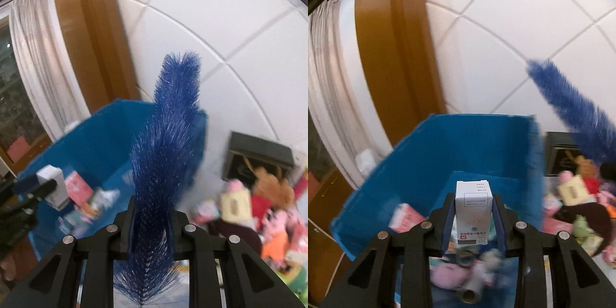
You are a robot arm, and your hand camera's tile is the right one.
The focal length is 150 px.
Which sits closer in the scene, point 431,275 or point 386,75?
point 431,275

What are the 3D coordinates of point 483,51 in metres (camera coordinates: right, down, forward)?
(0.083, -0.442, 0.510)

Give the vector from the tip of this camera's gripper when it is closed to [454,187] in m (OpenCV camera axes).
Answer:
(-0.042, 0.111, 0.523)

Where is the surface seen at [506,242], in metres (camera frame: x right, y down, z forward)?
(0.024, 0.047, 0.065)

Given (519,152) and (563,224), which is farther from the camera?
(519,152)

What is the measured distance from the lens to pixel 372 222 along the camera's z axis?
31.6 cm

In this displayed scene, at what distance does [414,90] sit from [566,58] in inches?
26.96

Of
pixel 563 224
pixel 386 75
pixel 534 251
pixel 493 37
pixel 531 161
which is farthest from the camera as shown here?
pixel 386 75

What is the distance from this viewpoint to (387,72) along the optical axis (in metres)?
0.554

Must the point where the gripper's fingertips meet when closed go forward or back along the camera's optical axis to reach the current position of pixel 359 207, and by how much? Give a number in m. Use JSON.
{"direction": "forward", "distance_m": 0.160}

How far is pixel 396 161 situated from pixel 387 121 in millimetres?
466

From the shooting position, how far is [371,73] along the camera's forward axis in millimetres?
579

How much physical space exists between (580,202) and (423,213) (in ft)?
1.951

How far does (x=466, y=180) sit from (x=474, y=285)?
46.6 cm

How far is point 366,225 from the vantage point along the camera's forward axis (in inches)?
11.57

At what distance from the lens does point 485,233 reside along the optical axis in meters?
0.127

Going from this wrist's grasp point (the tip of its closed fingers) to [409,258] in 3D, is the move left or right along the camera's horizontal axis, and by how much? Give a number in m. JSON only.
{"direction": "left", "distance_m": 0.034}

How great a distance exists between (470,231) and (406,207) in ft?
1.077

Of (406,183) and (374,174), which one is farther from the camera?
(406,183)

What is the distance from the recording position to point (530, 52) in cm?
44.2

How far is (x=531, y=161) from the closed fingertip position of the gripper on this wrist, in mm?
200

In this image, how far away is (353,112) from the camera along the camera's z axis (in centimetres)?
105.6

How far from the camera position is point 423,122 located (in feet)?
1.748

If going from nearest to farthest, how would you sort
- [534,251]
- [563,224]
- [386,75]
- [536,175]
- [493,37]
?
1. [534,251]
2. [536,175]
3. [563,224]
4. [493,37]
5. [386,75]

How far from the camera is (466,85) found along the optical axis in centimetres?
64.1

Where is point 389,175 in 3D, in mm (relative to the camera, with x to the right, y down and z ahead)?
(-216, 61, 391)

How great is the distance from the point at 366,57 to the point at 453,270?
0.979 m
